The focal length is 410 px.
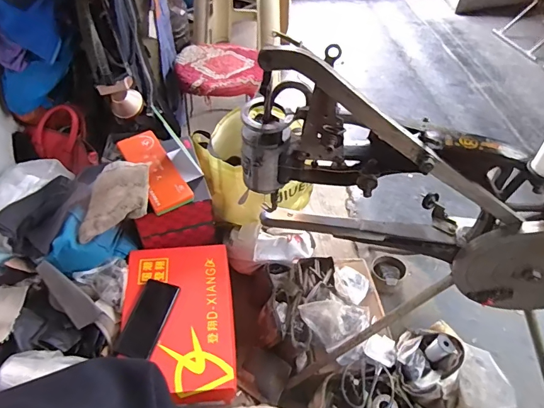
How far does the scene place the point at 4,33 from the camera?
82.5 centimetres

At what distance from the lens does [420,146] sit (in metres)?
0.434

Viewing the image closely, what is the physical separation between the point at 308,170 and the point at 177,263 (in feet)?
1.450

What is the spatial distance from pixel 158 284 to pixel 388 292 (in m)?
0.515

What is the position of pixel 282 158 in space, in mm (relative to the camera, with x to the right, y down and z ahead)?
(11, -51, 468)

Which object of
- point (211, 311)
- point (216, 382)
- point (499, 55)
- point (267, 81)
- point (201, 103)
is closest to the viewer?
point (267, 81)

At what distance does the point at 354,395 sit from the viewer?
0.740 meters

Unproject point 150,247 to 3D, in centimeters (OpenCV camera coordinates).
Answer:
(-25.8, 9.1, 85.2)

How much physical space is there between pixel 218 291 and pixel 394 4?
4.759ft

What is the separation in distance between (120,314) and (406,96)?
1099mm

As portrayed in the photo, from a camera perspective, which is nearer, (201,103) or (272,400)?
(272,400)

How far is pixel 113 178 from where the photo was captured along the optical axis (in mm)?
786

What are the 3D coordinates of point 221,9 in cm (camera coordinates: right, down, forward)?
(-17.4, -66.3, 139.7)

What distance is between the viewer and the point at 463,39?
1559 mm

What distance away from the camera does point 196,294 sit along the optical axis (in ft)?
2.597

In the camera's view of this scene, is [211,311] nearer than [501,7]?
Yes

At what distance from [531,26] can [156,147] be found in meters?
1.463

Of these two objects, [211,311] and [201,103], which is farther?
[201,103]

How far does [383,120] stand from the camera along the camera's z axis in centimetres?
41.1

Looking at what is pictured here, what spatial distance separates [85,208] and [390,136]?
23.74 inches

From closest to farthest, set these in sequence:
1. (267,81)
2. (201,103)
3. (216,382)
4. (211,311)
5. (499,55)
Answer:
(267,81)
(216,382)
(211,311)
(201,103)
(499,55)

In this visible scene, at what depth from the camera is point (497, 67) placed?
4.807ft

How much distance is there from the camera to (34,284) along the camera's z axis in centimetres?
74.9
